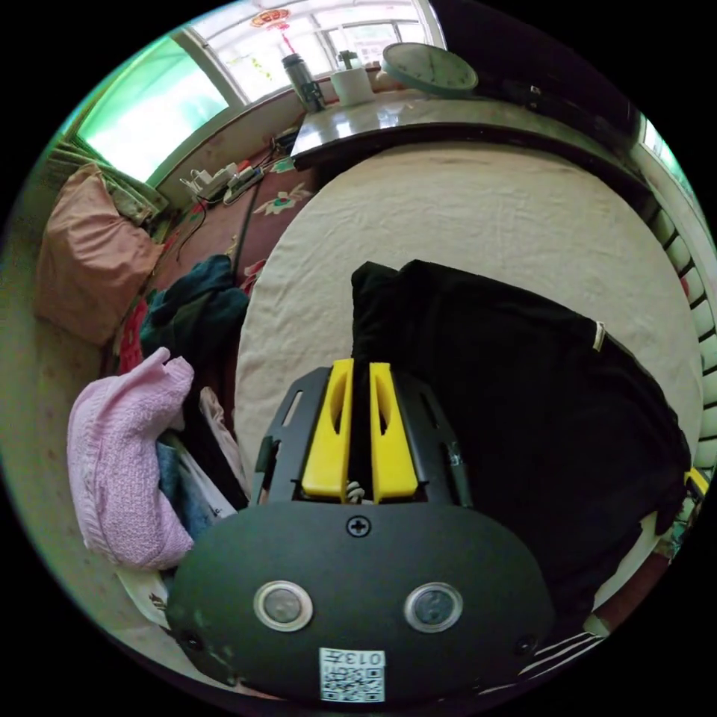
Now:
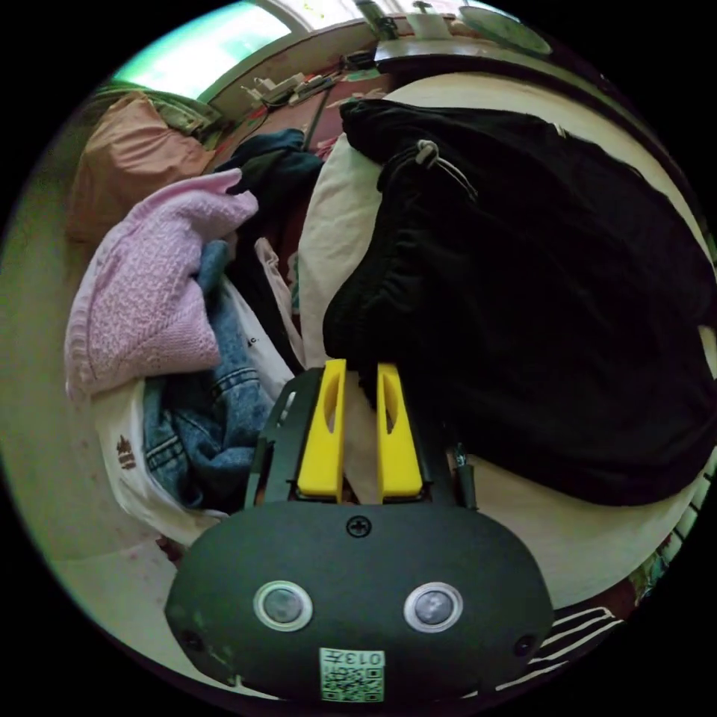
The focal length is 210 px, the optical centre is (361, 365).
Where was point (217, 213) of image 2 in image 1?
[157, 412]
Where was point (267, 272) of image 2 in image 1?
[214, 431]
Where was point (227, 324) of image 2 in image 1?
[194, 508]
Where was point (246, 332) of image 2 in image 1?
[210, 504]
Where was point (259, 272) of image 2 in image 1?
[208, 433]
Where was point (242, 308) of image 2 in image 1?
[200, 479]
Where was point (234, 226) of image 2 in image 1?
[176, 412]
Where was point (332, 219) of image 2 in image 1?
[253, 402]
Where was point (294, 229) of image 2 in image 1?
[231, 380]
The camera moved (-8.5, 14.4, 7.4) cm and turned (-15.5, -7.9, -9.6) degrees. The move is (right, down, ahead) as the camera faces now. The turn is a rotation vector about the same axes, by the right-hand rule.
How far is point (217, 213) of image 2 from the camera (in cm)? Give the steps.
In image 1: (157, 412)
Lens distortion: too large to triangulate
Depth by eye ≈ 18.4 cm
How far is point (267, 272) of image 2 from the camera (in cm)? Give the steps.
In image 1: (214, 431)
Lens distortion: too large to triangulate
Depth by eye ≈ 32.8 cm
